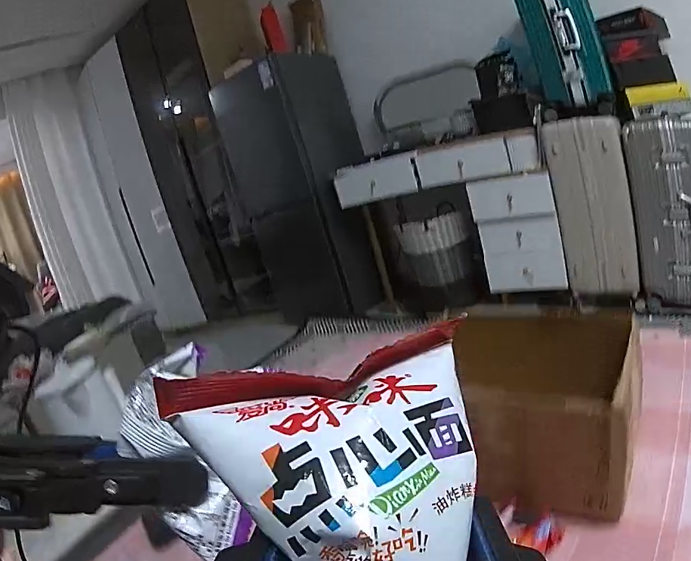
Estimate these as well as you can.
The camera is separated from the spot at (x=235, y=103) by 291 cm.
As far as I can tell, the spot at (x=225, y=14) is 296 cm from the camera.
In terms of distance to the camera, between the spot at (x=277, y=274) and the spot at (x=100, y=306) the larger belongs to the spot at (x=277, y=274).
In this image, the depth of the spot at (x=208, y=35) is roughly 286 cm.
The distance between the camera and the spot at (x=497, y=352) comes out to 50 cm.
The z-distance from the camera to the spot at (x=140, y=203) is 382 cm.
